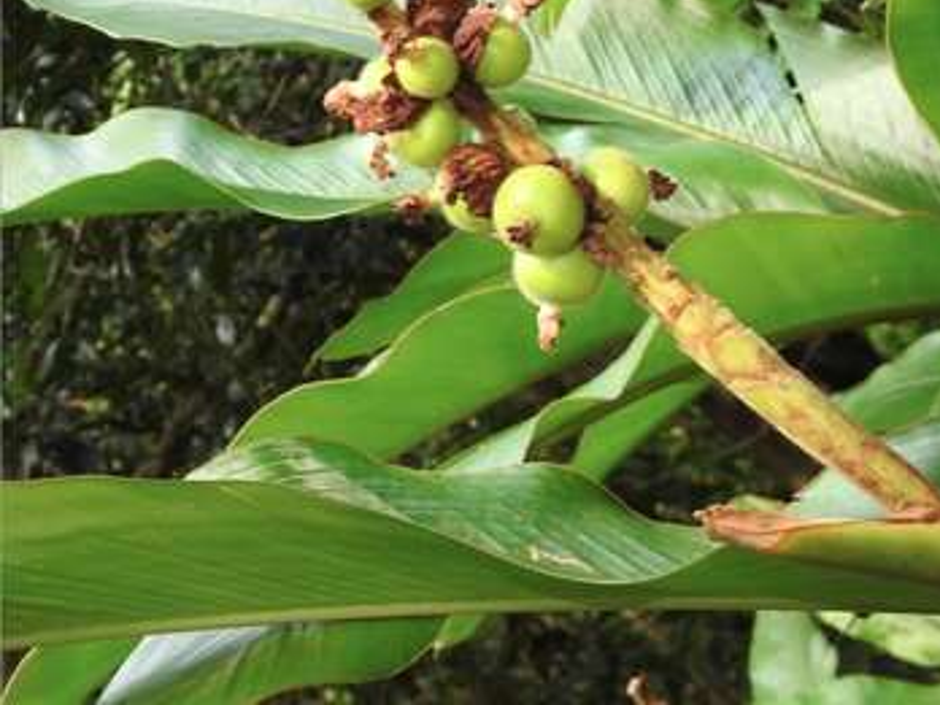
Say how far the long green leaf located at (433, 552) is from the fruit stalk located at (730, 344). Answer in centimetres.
10 centimetres.
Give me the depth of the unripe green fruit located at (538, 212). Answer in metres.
0.62 metres.
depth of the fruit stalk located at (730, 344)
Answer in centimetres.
63 centimetres.
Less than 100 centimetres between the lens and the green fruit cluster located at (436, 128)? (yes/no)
Yes.
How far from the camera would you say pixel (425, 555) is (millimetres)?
671 millimetres.
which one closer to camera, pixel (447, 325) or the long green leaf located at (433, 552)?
The long green leaf located at (433, 552).
